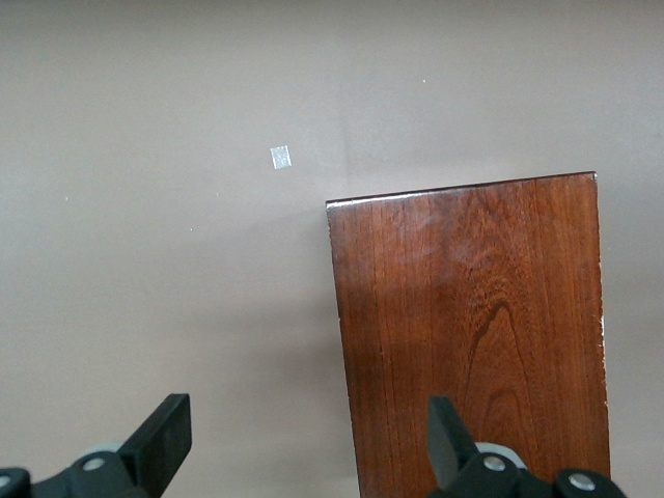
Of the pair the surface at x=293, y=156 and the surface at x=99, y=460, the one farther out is the surface at x=293, y=156.
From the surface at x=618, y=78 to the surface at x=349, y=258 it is 50.5 cm.
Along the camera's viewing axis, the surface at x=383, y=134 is 57.2 cm out.
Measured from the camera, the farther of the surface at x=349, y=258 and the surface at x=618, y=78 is the surface at x=618, y=78.
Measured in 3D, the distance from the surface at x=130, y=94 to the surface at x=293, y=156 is 24.4 cm.
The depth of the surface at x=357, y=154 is 57.4 cm.
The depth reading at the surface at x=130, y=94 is 56.1 cm.
